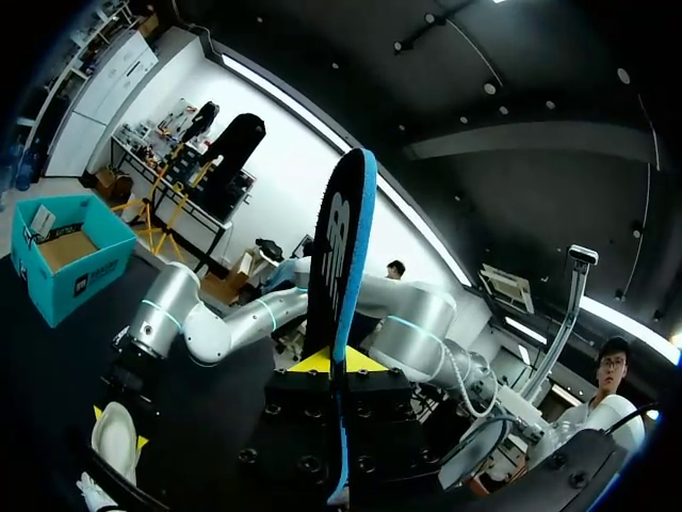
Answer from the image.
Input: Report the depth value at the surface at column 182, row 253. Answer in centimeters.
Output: 261.1 centimeters
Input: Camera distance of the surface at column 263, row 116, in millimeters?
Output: 2580 millimeters
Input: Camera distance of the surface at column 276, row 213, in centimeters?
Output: 297.6 centimeters
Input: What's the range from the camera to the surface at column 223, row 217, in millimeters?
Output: 2397 millimeters
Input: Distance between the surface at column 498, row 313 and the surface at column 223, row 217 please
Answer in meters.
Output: 5.511 meters
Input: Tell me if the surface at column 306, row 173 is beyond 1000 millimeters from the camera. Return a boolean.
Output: True
